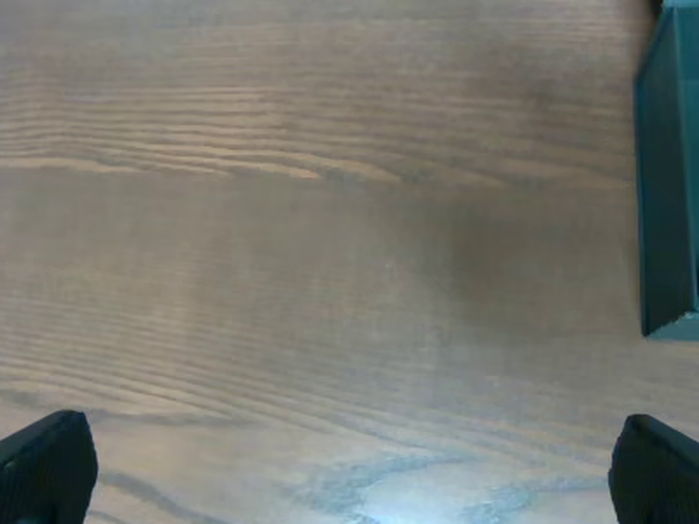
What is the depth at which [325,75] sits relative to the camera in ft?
1.480

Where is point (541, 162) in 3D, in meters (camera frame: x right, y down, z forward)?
(0.133, -0.069, 0.390)

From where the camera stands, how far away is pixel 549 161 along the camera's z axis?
0.389m

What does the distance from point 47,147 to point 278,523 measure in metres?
0.375

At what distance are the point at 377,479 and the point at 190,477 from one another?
12.8 cm

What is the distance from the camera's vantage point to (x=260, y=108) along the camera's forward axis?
1.497ft

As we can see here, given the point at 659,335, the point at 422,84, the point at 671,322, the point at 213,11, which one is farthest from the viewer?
the point at 213,11

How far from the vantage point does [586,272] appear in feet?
1.191

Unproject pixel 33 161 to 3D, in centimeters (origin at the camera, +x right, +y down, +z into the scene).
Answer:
(-28.1, -9.0, 49.8)

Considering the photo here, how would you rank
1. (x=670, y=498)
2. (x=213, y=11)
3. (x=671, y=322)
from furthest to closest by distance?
1. (x=213, y=11)
2. (x=671, y=322)
3. (x=670, y=498)

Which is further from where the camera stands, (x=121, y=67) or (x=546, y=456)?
(x=121, y=67)

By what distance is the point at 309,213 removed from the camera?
42.1 cm

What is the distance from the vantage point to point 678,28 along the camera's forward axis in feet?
1.084

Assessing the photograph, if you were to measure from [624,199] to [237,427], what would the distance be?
30.0 cm

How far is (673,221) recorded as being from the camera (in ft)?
0.966

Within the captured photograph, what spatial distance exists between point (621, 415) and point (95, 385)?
14.20 inches

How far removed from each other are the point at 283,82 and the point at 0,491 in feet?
1.392

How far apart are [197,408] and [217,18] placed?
334 millimetres

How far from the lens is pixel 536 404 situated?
349 mm

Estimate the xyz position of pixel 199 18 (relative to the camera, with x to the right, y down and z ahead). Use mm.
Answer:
(-135, -219, 500)

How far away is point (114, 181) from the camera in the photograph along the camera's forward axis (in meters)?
0.470

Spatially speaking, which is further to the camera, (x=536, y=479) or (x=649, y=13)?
(x=649, y=13)

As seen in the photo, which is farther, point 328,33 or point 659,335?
point 328,33
